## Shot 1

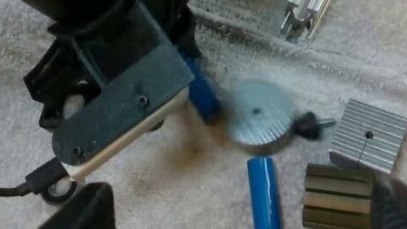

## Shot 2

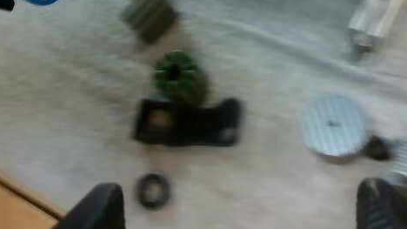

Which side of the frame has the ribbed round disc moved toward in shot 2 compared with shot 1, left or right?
right
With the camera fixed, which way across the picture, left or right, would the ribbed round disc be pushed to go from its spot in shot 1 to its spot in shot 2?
right
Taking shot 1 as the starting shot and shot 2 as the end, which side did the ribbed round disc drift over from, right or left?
left
